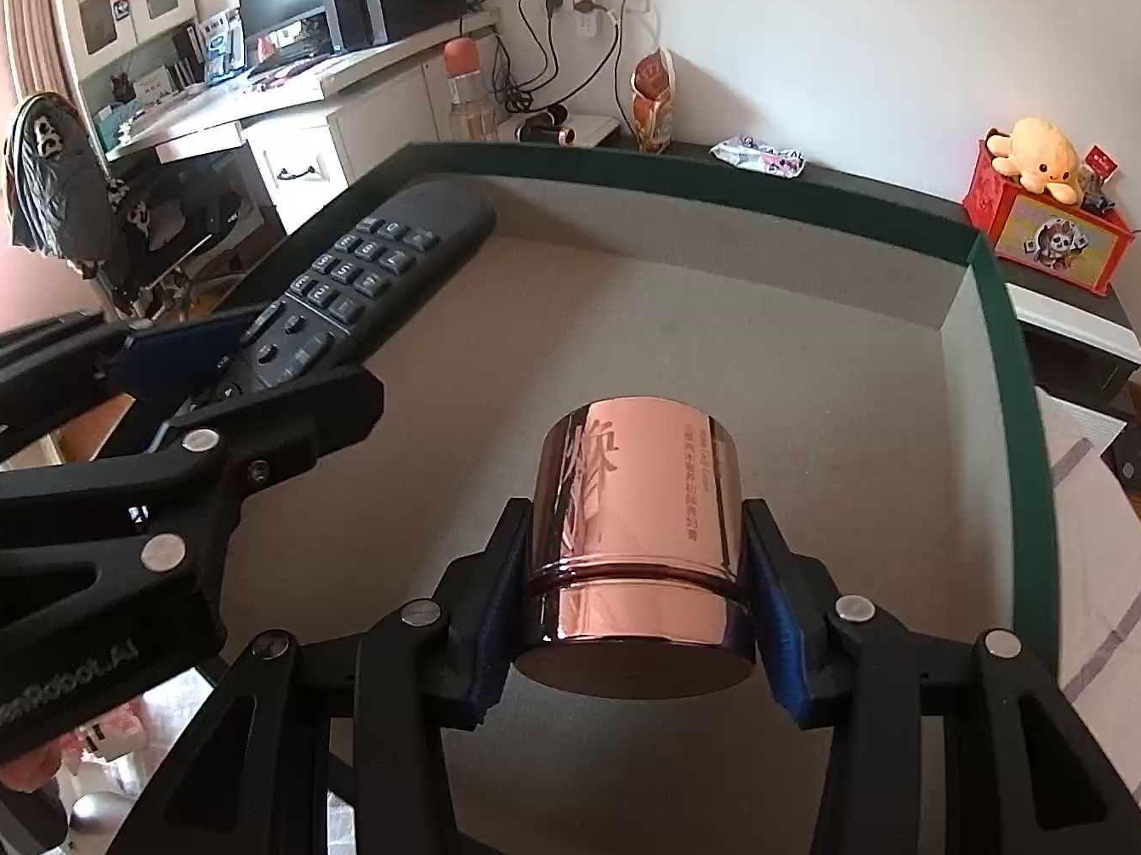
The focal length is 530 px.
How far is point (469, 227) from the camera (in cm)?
12.5
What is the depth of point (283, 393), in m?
0.087
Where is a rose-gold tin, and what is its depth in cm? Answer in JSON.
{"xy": [639, 547], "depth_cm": 8.4}
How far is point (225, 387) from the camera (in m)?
0.102
